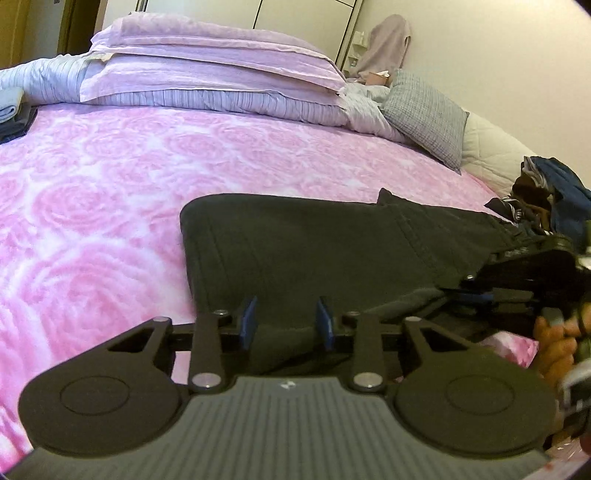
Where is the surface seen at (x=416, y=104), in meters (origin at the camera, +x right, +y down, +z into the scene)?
(0.509, -0.527, 0.922)

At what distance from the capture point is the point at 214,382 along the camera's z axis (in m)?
0.060

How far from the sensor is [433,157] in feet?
3.198

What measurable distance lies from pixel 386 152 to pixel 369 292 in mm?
689

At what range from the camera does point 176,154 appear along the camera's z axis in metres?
0.411

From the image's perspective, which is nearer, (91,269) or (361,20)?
(91,269)

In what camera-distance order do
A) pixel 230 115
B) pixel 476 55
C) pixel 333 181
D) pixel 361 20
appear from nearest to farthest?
1. pixel 333 181
2. pixel 230 115
3. pixel 476 55
4. pixel 361 20

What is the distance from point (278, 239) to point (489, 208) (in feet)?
2.642

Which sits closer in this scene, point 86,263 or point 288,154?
point 86,263

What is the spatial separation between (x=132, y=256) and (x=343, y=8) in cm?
248.9

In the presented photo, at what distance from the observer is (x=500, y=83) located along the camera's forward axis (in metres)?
0.912

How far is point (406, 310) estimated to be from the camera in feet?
0.647

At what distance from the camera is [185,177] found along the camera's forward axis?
0.354 m

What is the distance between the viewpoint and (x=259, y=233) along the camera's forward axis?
0.758 feet

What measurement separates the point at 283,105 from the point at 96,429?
789mm

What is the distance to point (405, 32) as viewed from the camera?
1.351 m

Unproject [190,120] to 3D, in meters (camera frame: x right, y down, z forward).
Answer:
(-0.214, -0.264, 0.561)

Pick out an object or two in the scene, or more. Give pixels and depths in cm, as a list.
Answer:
- grey checked pillow [424, 114]: 91.8 cm
- pink rose-patterned bedspread [92, 221]: 23.1 cm
